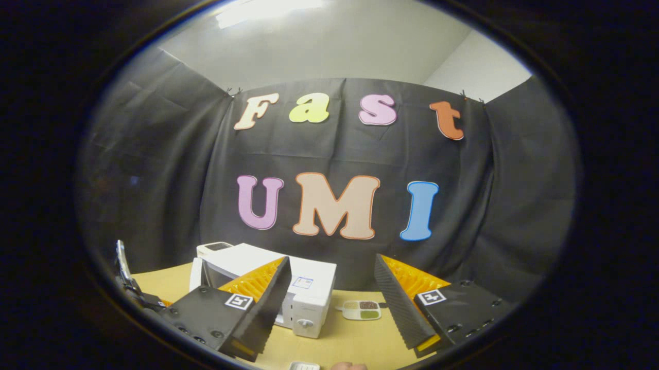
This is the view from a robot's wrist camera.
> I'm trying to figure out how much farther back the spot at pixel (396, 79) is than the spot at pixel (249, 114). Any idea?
Taking the spot at pixel (249, 114) as the reference, the spot at pixel (396, 79) is farther away by 27.5 inches.
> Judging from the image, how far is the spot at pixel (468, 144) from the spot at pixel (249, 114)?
Taking depth into account, the spot at pixel (468, 144) and the spot at pixel (249, 114) are 51.1 inches apart.
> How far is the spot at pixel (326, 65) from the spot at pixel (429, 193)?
The Euclidean distance from the spot at pixel (326, 65) to the spot at pixel (429, 193) measures 68.8 inches.
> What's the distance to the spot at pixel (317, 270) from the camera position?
The distance between the lens and the spot at pixel (317, 270) is 19.7 inches.
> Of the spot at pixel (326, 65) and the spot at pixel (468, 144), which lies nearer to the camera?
Looking at the spot at pixel (326, 65) and the spot at pixel (468, 144), what sits nearer the lens is the spot at pixel (468, 144).
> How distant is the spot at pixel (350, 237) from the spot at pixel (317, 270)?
Taking depth into account, the spot at pixel (317, 270) and the spot at pixel (350, 237) are 9.3 inches apart.
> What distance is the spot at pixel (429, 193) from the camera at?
Relative to the camera, the spot at pixel (429, 193) sits at a depth of 25.8 inches.
